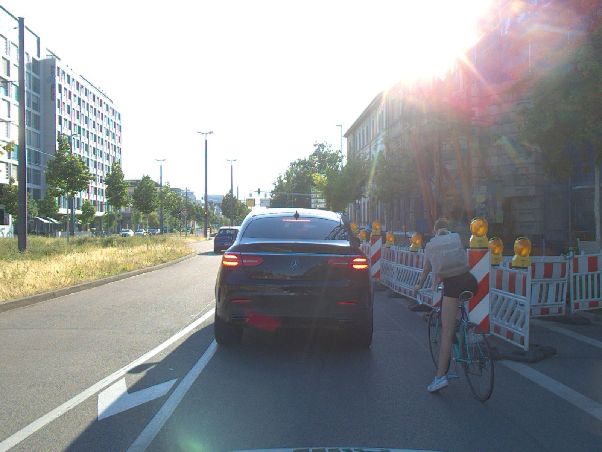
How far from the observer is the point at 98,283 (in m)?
14.6

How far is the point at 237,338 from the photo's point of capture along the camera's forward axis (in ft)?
24.2

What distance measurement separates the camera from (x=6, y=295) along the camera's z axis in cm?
1137

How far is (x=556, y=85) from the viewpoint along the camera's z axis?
1228 cm

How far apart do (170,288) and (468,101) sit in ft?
28.4

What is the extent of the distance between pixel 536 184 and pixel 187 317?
10308mm

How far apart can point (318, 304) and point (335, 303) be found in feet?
0.65

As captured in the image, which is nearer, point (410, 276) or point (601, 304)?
point (601, 304)

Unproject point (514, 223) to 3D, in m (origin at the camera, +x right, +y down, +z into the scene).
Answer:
(5.69, -0.06, 16.13)

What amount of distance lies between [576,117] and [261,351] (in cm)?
826

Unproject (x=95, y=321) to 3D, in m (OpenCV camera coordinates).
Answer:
(-3.25, 1.44, 9.64)

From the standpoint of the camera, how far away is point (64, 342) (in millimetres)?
7820

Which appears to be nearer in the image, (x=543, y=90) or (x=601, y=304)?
(x=601, y=304)

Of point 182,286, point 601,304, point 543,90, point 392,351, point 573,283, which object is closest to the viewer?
point 392,351

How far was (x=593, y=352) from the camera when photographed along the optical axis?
7.73 m

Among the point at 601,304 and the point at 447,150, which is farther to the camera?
the point at 447,150

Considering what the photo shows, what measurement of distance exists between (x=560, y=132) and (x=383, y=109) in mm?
40829

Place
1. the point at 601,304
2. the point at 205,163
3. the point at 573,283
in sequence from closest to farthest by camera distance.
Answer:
the point at 601,304 → the point at 573,283 → the point at 205,163

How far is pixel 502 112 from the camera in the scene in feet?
54.3

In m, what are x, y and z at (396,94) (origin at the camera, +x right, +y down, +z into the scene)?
(7.52, -9.88, 47.78)

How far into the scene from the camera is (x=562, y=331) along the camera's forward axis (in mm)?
9281

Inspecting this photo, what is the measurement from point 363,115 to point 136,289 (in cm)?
4839

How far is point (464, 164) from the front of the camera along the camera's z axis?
14837 millimetres
